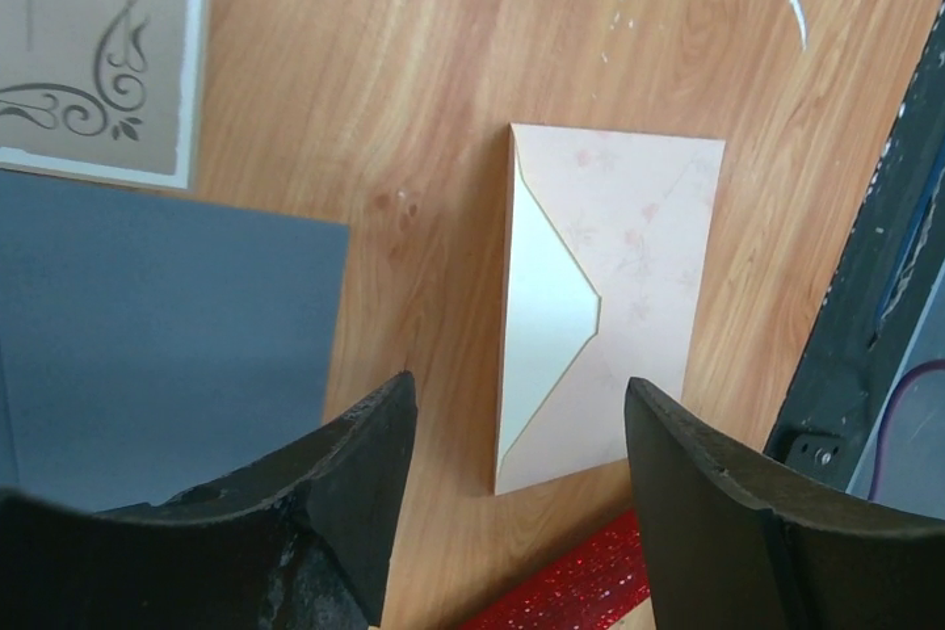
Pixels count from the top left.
Q1. Can you estimate how long the pink envelope is, in cm? Round it. Write numbers in words.
A1. sixteen centimetres

Q2. I'd like the distance from the camera to the pink envelope. [cm] Round it. Write numbers in words.
A2. twenty-four centimetres

